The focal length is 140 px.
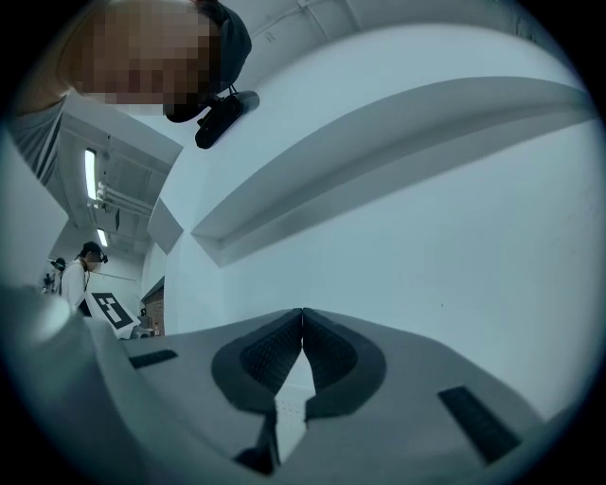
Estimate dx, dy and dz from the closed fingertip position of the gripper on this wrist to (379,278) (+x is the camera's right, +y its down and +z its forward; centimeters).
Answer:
(17.3, 2.9, 18.2)

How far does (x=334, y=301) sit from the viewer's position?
1.070 feet

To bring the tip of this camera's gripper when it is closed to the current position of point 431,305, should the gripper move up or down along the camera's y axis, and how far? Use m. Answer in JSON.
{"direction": "down", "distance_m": 0.076}

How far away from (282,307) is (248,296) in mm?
162

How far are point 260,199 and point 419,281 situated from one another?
0.504 metres

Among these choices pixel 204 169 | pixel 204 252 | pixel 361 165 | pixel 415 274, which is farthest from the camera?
pixel 204 169

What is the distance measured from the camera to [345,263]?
33.7 cm

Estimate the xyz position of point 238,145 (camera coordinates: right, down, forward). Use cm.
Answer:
(-27.3, -39.9, 49.7)

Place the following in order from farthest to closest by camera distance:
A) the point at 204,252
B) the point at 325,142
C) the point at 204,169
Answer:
the point at 204,169, the point at 204,252, the point at 325,142

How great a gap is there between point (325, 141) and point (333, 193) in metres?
0.144

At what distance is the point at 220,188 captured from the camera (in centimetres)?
45.8

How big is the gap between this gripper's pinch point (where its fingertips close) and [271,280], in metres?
0.356

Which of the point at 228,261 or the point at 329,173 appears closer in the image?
the point at 329,173

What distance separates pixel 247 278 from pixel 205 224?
28.4 centimetres

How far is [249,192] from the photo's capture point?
42.7cm

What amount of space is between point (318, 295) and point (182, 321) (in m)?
0.511

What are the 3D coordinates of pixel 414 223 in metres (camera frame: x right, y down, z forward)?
(0.247, -0.042, 0.273)

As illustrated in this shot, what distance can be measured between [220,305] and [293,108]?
31.94 inches

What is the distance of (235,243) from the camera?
23.29 inches

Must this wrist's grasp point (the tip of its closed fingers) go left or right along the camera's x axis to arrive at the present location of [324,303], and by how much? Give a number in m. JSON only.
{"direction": "right", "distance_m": 0.057}

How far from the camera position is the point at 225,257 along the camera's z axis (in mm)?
611

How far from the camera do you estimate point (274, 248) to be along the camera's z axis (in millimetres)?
466

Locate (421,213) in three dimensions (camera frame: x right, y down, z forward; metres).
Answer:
(0.267, -0.064, 0.268)

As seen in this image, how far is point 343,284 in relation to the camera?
12.87 inches

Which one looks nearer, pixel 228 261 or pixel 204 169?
pixel 228 261

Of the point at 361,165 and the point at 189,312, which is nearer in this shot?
the point at 361,165

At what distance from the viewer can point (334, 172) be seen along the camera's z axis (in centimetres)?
41.1
